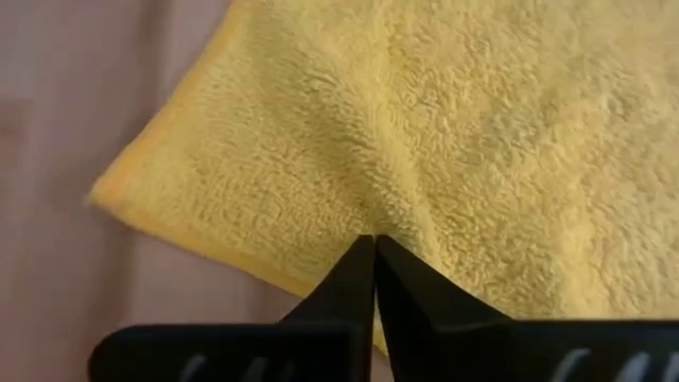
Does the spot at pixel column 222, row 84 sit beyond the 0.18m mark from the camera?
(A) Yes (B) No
(B)
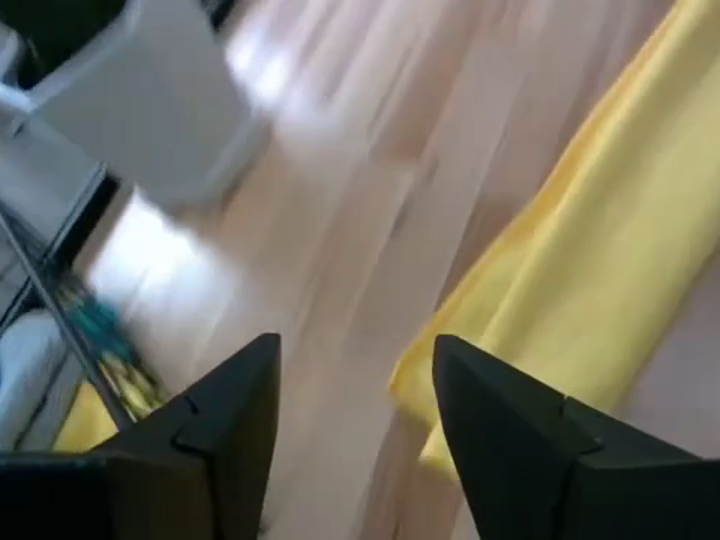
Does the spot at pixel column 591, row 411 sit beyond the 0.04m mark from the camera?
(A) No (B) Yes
(B)
